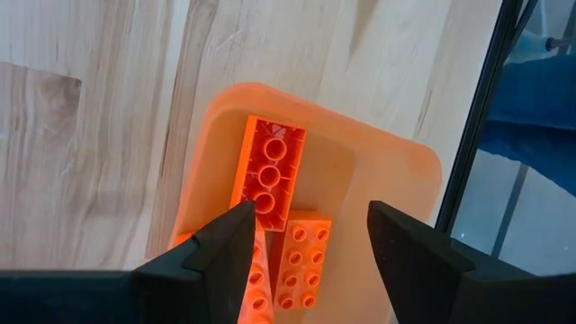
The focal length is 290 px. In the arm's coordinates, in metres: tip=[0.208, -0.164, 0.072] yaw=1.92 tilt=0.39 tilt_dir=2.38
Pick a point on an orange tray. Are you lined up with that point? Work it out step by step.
Orange tray: pixel (396, 154)
Where the gripper would land: (271, 179)
Gap right in the image ≈ 0.112 m
Gap up in the image ≈ 0.004 m
Image right, in the arm's axes = (cos(yaw), sin(yaw)) = (cos(1.92), sin(1.92)) = (-0.342, 0.940)
Image up, in the arm's axes = (-sin(yaw), cos(yaw)) = (-0.940, -0.342)
Move = gap right × image right + gap up × image up = 0.112 × (-0.342, 0.940) + 0.004 × (-0.940, -0.342) = (-0.042, 0.104) m
New position = tip + move = (0.208, -0.164) + (-0.042, 0.104) = (0.166, -0.060) m
Length of the move = √((-0.042)² + 0.104²) = 0.112 m
Lined up (within 0.02 m)? 0.112 ≥ 0.02, so no
